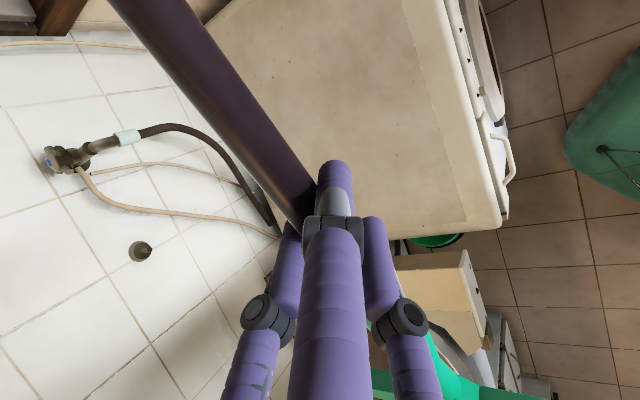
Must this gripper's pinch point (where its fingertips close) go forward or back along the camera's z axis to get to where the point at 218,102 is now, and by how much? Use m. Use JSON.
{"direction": "back", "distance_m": 0.038}

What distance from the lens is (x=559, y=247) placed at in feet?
4.08

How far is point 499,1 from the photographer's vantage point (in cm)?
103.2

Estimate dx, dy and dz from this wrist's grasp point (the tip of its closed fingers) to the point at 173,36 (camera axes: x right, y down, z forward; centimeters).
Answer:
(-4.6, -5.6, -4.7)

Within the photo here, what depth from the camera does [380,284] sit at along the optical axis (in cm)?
11.1

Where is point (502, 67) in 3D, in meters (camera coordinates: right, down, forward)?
(0.649, -0.471, 1.099)

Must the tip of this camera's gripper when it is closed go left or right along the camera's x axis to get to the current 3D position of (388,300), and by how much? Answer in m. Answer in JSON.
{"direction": "right", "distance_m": 0.017}

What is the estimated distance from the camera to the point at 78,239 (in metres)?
0.51

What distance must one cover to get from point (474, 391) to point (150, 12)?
25.5cm

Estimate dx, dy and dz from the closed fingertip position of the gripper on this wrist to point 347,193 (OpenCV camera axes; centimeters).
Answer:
(0.3, -1.4, -2.4)

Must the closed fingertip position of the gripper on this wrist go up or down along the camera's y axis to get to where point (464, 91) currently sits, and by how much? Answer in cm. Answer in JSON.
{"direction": "up", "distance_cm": 18.7}

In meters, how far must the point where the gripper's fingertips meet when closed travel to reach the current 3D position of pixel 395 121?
0.48

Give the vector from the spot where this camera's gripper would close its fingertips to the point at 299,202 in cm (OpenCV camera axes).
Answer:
(-1.4, -1.0, -1.7)

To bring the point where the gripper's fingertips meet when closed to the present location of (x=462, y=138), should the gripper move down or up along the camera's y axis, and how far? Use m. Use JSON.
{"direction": "up", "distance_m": 0.116}

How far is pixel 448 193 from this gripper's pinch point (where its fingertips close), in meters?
0.50

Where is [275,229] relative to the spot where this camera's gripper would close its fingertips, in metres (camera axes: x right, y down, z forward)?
(-0.132, 0.072, 0.744)

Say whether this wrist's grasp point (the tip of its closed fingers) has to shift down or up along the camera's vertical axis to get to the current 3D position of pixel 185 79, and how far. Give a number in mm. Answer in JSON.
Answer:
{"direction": "up", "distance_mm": 47}

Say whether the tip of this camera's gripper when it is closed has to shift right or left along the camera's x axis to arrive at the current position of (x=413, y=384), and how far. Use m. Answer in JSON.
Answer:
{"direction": "right", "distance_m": 0.020}
